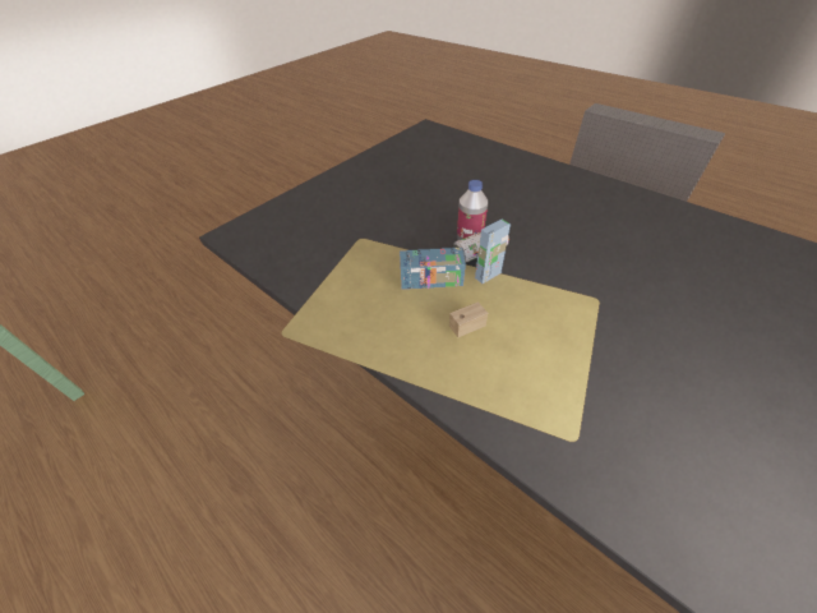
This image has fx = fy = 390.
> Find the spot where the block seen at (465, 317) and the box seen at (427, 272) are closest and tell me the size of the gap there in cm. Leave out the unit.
9
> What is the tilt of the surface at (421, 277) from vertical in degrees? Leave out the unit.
0
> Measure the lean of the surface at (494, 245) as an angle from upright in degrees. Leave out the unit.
0
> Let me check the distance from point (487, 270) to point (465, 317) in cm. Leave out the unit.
15
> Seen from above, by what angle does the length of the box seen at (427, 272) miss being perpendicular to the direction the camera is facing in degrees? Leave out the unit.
3
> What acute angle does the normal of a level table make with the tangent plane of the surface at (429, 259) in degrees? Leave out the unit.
89
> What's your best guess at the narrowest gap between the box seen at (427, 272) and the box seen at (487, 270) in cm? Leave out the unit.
3
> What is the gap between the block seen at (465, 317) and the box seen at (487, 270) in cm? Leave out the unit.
9
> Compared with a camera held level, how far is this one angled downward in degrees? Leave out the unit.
47
